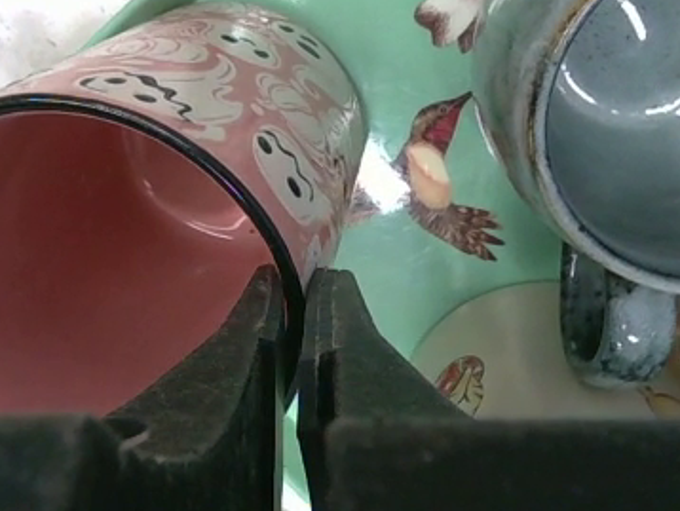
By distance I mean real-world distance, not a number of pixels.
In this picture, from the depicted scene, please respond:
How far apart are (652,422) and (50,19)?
24.9 centimetres

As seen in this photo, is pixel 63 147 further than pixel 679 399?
No

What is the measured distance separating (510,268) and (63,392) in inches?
6.17

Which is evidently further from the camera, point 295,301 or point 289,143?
point 289,143

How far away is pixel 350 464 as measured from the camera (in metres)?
0.034

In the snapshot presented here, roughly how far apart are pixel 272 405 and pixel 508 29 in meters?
0.108

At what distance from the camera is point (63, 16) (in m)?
0.240

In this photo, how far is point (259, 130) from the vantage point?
0.141 metres

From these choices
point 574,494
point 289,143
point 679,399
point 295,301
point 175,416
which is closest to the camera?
point 574,494

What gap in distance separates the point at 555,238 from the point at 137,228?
138 mm

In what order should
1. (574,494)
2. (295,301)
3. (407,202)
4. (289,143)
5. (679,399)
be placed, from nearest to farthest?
(574,494), (295,301), (289,143), (679,399), (407,202)

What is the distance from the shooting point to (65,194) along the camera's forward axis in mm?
181

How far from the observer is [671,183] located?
210mm

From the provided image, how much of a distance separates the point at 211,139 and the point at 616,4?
14.2 centimetres

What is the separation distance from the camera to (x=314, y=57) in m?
0.206

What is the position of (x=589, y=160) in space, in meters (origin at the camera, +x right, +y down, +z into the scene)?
(0.072, -0.027, 0.214)

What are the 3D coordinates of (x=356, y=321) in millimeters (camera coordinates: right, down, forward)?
(2, 10, 111)

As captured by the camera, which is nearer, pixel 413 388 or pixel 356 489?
pixel 356 489

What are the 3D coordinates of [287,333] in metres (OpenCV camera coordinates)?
(-0.007, 0.011, 0.107)

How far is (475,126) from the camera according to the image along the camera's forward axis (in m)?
0.239

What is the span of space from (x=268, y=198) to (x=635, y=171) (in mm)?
132

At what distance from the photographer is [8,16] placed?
24.2 centimetres

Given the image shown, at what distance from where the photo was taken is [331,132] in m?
0.180
